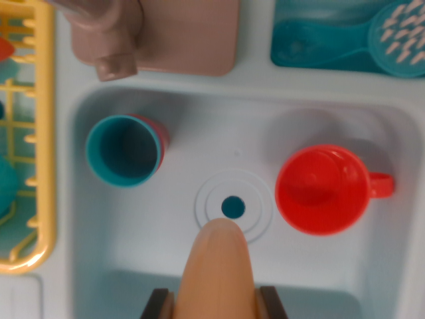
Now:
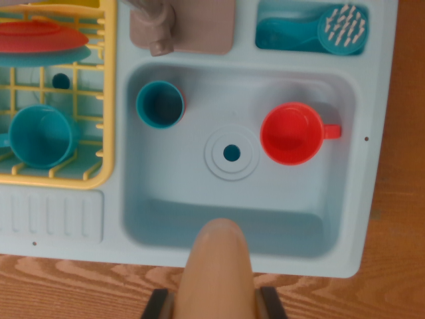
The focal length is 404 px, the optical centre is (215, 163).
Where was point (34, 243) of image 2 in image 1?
out of view
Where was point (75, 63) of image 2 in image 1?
[9, 83]
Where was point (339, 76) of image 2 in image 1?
[400, 109]
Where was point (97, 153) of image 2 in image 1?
[29, 222]
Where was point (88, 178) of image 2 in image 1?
[18, 258]
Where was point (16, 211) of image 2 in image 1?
out of view
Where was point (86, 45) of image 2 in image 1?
[13, 58]
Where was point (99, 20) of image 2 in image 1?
[26, 22]
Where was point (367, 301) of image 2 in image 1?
out of view
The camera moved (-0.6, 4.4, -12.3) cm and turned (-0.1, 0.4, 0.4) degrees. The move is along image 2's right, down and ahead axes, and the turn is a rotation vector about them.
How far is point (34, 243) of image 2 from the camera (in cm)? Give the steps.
Match in image 1: out of view, so can't triangulate
Estimated depth ~ 38.8 cm
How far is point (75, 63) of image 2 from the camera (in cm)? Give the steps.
Match in image 1: (9, 83)
Lens distortion: small
With the camera's turn undone = (9, 83) rotated by (0.1, -0.4, -0.4) degrees = (5, 83)
Parallax in x = 5 - 75 = -70 px
Pixels from centre = 5 - 215 = -210 px
Depth = (focal length * move right - pixels from centre * move ahead) / parallax = (404 * (-0.6) - (-210) * (-12.3)) / (-70) = (-242.4 - 2583) / (-70) = -2825.4 / (-70) = 40.4 cm
